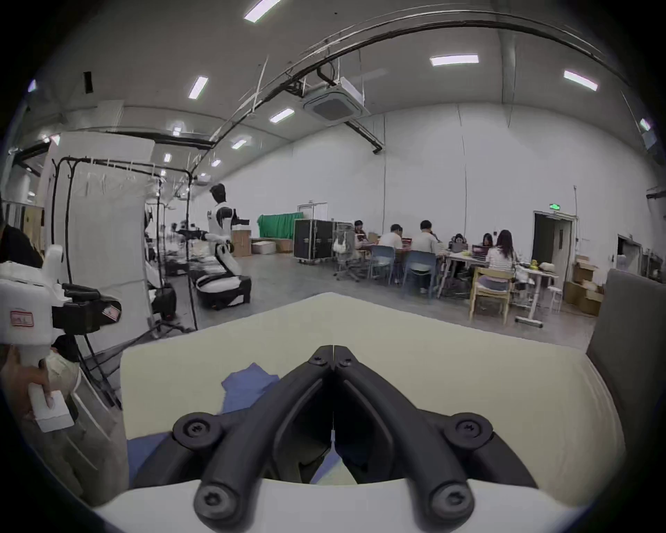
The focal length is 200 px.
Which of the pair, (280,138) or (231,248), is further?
(280,138)

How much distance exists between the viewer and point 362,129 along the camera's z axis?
460.6 centimetres

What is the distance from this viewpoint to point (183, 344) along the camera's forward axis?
2.192 feet

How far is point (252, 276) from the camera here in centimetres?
395.3

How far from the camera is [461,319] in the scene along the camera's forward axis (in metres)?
2.18

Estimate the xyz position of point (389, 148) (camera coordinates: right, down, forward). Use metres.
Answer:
(1.840, -3.887, 5.570)

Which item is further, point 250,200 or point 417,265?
point 250,200

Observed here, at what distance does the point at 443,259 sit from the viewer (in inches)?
125.20

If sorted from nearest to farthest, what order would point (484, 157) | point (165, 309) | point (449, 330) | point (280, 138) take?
point (449, 330)
point (165, 309)
point (484, 157)
point (280, 138)

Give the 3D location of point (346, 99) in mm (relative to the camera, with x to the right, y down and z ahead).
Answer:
(223, -2776, 2494)

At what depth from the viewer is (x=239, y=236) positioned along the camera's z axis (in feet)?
20.62

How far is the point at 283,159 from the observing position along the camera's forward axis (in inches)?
322.98

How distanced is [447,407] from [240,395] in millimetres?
635

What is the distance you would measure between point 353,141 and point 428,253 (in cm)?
572.0

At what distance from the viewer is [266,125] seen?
6303 mm

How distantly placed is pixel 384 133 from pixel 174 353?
24.075 ft

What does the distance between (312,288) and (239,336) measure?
2528 mm

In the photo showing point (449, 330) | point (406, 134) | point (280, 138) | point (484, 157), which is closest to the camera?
point (449, 330)

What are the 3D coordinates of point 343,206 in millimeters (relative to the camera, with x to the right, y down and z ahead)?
(386, -2182, 6934)

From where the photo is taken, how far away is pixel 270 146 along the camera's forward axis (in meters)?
7.94

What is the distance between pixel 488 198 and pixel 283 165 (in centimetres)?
823.1

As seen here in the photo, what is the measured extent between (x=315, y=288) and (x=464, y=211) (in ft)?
14.87
